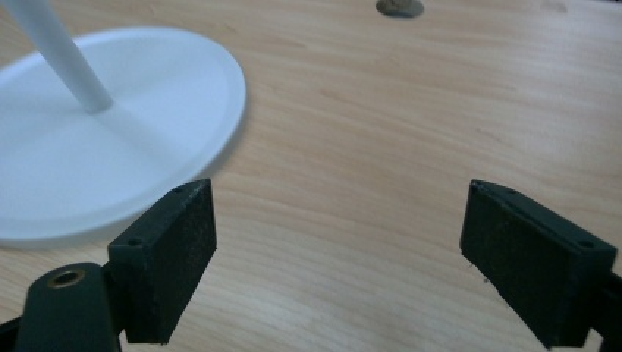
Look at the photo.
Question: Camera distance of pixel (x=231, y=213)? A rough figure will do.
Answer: That's 19 centimeters.

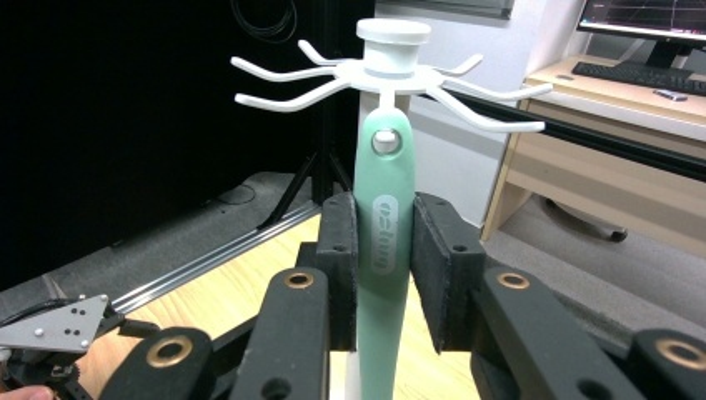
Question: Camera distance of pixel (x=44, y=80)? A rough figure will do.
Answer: That's 100 centimeters.

